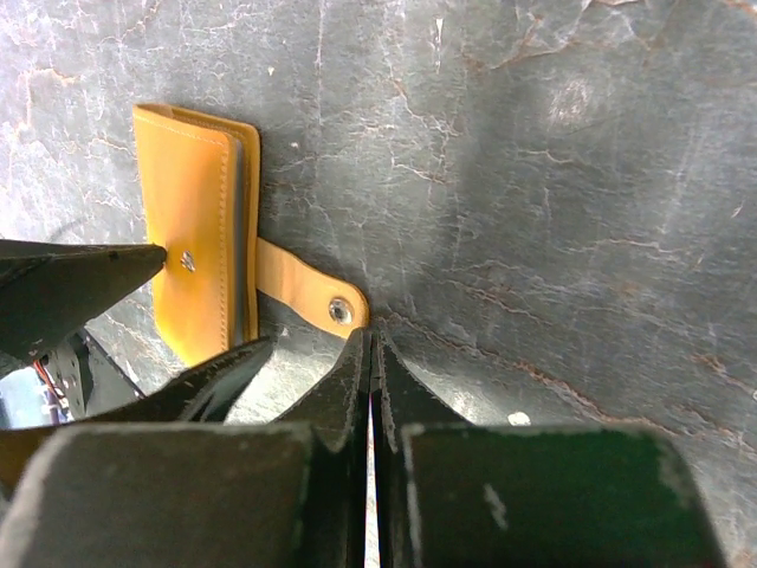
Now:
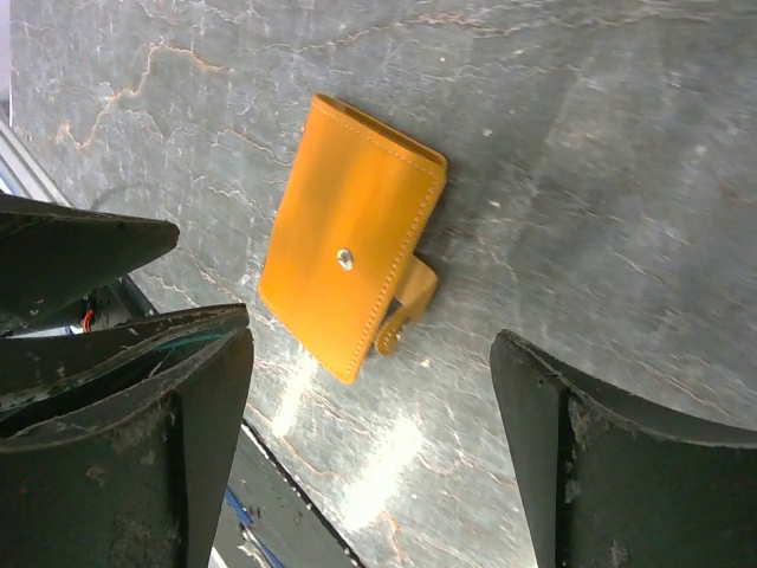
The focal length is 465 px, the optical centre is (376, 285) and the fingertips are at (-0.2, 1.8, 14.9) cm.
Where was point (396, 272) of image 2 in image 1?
[225, 259]
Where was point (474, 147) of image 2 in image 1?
[266, 90]
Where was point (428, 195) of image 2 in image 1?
[223, 166]
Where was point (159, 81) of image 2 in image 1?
[38, 106]
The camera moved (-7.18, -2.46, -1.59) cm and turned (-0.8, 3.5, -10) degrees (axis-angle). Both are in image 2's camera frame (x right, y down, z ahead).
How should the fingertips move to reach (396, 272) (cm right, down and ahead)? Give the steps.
In image 1: (225, 259)
Lens distortion: small
Without the rotation = (225, 259) rotated by (0.8, -3.5, 10) degrees = (200, 223)
Disparity in x = 200 − 396 = -196 px
Pixels from centre = 200 − 376 = -176 px
Depth = (focal length × move right − pixels from centre × move ahead) / disparity = (465 × (-7.18) − (-176) × (-1.59)) / (-196) = (-3338.7 − 279.84) / (-196) = -3618.54 / (-196) = 18.5 cm
Right of the camera = (x − centre x) × depth / focal length = (396 − 376) × 18.5 / 465 = 0.8 cm
Down from the camera = (y − centre y) × depth / focal length = (272 − 285) × 18.5 / 465 = -0.5 cm
Offset = (right, down, depth) − fingertips = (0.8, -0.5, 18.5) − (-0.2, 1.8, 14.9) = (1.0, -2.3, 3.6) cm
Between the fingers? no
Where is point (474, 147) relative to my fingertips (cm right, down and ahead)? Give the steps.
In image 1: (266, 90)
Lens distortion: small
Without the rotation = (266, 90) rotated by (0.8, -3.5, 10) degrees = (272, 60)
Disparity in x = 272 − 474 = -202 px
Pixels from centre = 272 − 376 = -104 px
Depth = (focal length × move right − pixels from centre × move ahead) / disparity = (465 × (-7.18) − (-104) × (-1.59)) / (-202) = (-3338.7 − 165.36) / (-202) = -3504.06 / (-202) = 17.3 cm
Right of the camera = (x − centre x) × depth / focal length = (474 − 376) × 17.3 / 465 = 3.6 cm
Down from the camera = (y − centre y) × depth / focal length = (147 − 285) × 17.3 / 465 = -5.1 cm
Offset = (right, down, depth) − fingertips = (3.6, -5.1, 17.3) − (-0.2, 1.8, 14.9) = (3.8, -6.9, 2.4) cm
Between the fingers? no
